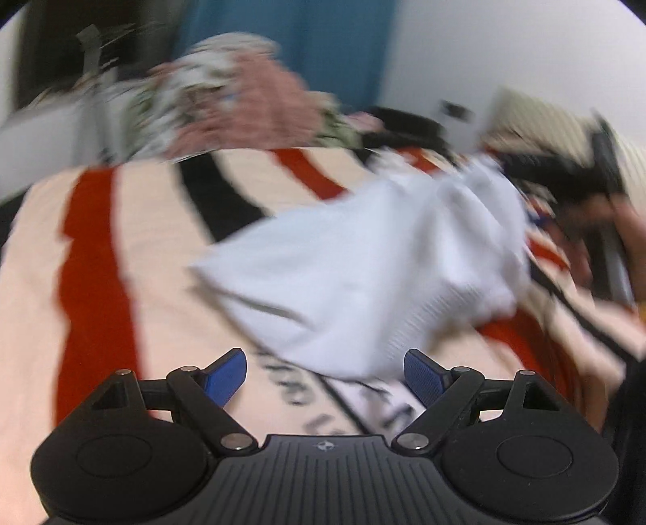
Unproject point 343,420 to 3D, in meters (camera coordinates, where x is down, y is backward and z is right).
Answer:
(0.083, -0.169, 0.009)

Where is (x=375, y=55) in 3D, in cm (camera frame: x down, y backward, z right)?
(-160.0, -167.0, 33.4)

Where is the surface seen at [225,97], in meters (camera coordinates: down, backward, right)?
(-0.726, -0.976, -0.406)

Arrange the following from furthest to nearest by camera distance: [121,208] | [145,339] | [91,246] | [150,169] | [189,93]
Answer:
[189,93] → [150,169] → [121,208] → [91,246] → [145,339]

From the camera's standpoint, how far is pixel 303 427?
0.161m

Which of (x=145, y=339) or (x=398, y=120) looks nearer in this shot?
(x=145, y=339)

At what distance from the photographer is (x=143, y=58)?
3.438ft

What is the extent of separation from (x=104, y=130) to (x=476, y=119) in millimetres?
1934

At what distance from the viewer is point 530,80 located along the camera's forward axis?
3.527 feet

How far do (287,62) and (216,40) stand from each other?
55.0 centimetres

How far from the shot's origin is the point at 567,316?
32.6 centimetres

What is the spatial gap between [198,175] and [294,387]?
0.414m

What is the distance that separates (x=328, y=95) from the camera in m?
1.560

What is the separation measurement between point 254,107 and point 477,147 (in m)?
1.292

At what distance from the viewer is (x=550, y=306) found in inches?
13.35

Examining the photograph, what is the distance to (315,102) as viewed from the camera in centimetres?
118.5

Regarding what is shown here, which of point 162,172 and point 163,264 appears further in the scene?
point 162,172

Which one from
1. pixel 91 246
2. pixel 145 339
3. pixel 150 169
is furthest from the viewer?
pixel 150 169

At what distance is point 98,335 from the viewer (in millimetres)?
174

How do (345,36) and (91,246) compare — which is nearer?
(91,246)

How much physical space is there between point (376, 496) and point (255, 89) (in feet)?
3.959

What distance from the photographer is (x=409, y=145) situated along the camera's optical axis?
1.360 metres

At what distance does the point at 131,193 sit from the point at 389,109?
6.332 feet
